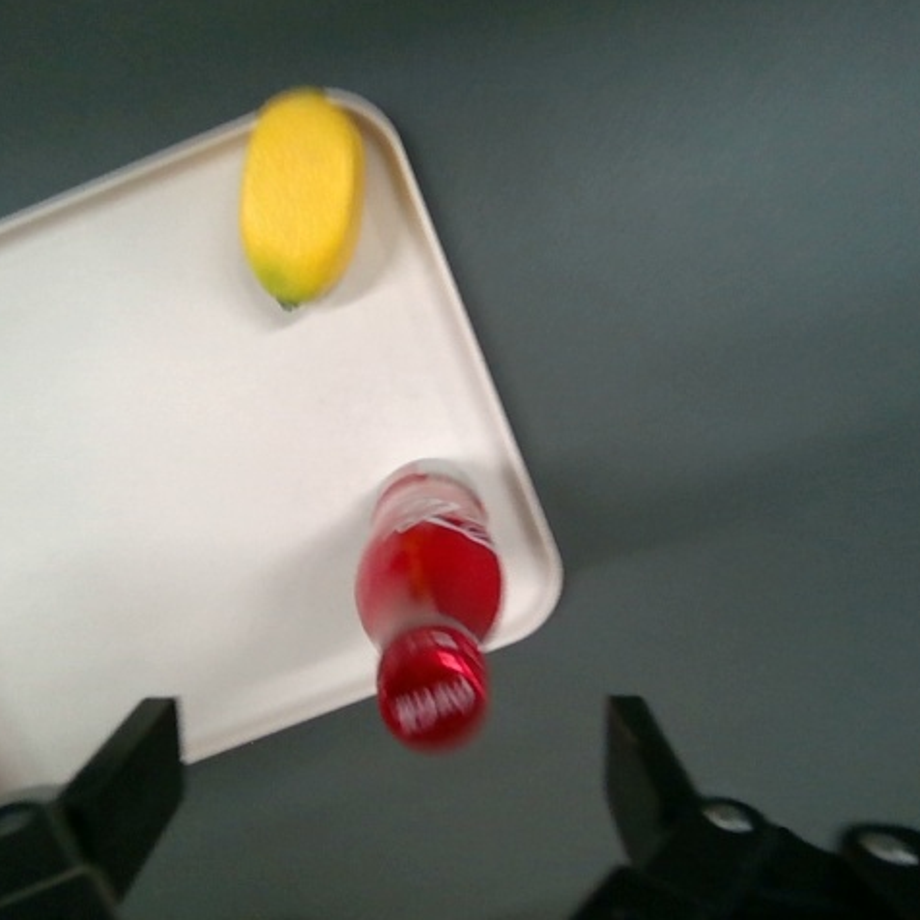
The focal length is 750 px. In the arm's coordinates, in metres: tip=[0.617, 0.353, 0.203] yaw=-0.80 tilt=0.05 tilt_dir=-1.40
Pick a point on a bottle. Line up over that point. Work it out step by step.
Bottle: at (430, 567)
Spot straight below the gripper: (390, 628)
Gap right in the image ~ 0.013 m
Gap up in the image ~ 0.003 m
Image right, in the arm's axes = (cos(yaw), sin(yaw)) = (cos(-0.80), sin(-0.80)) = (0.697, -0.717)
Image up, in the arm's axes = (-sin(yaw), cos(yaw)) = (0.717, 0.697)
Move = gap right * image right + gap up * image up = 0.013 * (0.697, -0.717) + 0.003 * (0.717, 0.697) = (0.011, -0.007) m
New position = tip + move = (0.617, 0.353) + (0.011, -0.007) = (0.628, 0.346) m
Distance to move = sqrt(0.011**2 + (-0.007)**2) = 0.013 m
Lined up already (within 0.02 m)? 0.013 < 0.02, so yes
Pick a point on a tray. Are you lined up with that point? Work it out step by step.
Tray: at (95, 470)
Spot straight below the gripper: (390, 628)
Gap right in the image ~ -0.145 m
Gap up in the image ~ 0.018 m
Image right, in the arm's axes = (cos(yaw), sin(yaw)) = (cos(-0.80), sin(-0.80)) = (0.697, -0.717)
Image up, in the arm's axes = (-sin(yaw), cos(yaw)) = (0.717, 0.697)
Move = gap right * image right + gap up * image up = -0.145 * (0.697, -0.717) + 0.018 * (0.717, 0.697) = (-0.088, 0.117) m
New position = tip + move = (0.617, 0.353) + (-0.088, 0.117) = (0.529, 0.470) m
Distance to move = sqrt((-0.088)**2 + 0.117**2) = 0.146 m
Lined up (within 0.02 m)? 0.146 >= 0.02, so no
